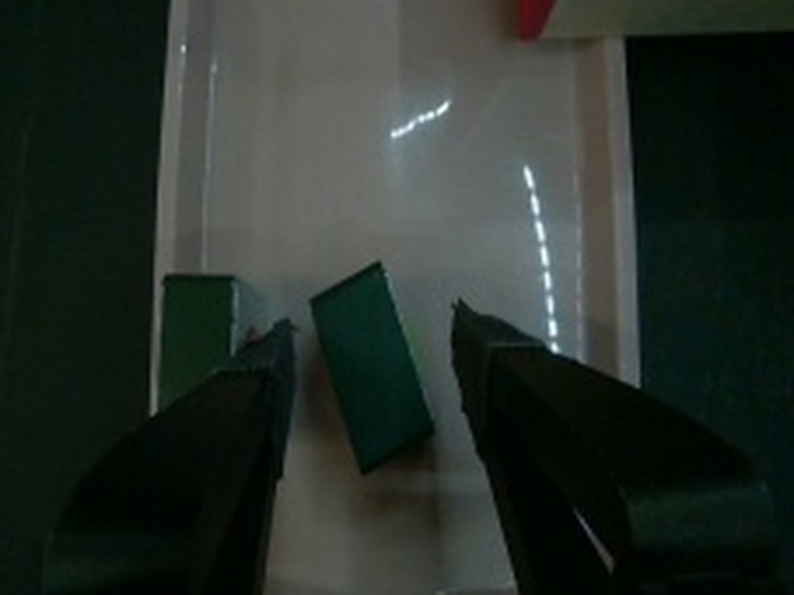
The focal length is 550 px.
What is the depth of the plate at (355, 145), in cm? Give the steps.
Real size ≈ 14.8 cm
Edge pixels: (155, 266), (631, 266)
Size in the image = 631 - 155 = 476 px
Depth = focal length * real size / size in the image = 550 * 14.8 / 476 = 17.1 cm
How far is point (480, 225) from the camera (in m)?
0.179
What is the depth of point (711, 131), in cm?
18.0
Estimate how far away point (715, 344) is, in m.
0.169
